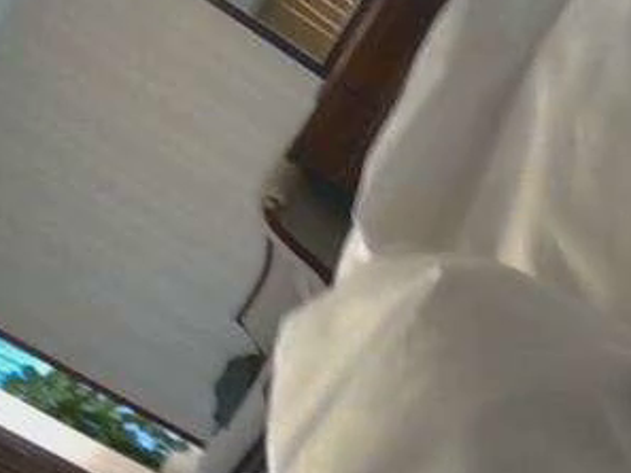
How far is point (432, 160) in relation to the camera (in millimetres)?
484

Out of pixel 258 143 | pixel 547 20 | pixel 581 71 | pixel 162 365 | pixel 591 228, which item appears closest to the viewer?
pixel 591 228

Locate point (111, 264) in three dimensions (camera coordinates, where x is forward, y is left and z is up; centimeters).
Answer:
(447.1, 103.8, -15.2)

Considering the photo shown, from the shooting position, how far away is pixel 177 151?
411.1 cm

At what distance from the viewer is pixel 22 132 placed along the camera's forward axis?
4.243m

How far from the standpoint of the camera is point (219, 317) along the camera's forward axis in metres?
4.482

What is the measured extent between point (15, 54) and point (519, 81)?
3.924m

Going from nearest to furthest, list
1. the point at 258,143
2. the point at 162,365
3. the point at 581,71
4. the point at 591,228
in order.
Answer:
the point at 591,228 → the point at 581,71 → the point at 258,143 → the point at 162,365

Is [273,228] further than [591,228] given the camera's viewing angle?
Yes

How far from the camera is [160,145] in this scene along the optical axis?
411.3 centimetres

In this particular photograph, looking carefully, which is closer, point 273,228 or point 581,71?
point 581,71

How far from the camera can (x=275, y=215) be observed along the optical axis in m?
3.319

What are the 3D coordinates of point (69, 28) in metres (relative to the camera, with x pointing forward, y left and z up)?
(3.956, 1.078, 0.917)

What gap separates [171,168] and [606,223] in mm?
3882

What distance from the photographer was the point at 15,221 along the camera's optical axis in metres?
4.481

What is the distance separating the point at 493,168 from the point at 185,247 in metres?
3.947

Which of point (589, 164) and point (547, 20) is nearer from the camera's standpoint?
point (589, 164)

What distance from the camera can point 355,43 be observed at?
3216 millimetres

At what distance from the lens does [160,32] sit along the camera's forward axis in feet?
12.700

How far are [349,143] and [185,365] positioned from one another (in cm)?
187.6

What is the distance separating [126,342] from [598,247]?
449.6 centimetres

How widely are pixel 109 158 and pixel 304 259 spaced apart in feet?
4.388

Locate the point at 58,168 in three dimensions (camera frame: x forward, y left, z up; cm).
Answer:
(429.1, 123.7, 32.1)
